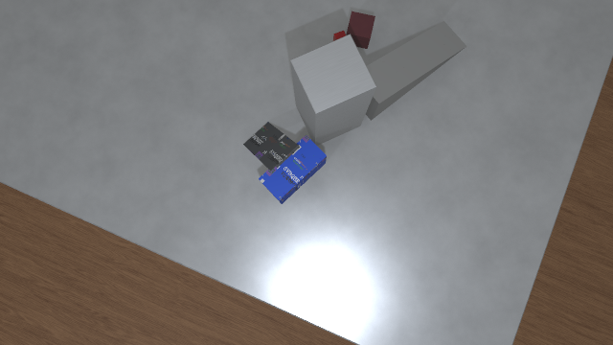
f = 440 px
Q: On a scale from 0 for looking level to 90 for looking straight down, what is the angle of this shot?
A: approximately 81 deg
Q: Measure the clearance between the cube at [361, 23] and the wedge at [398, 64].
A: approximately 1.5 inches
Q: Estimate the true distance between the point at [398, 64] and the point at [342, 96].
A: approximately 6.6 inches
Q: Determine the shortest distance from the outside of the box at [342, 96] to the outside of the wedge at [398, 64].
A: approximately 0.2 inches
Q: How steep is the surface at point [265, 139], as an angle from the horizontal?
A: approximately 43 deg
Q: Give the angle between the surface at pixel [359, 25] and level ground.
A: approximately 0 deg
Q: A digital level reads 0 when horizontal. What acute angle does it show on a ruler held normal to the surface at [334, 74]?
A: approximately 90 deg
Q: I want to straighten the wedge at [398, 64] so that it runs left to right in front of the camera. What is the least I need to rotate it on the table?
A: approximately 38 deg
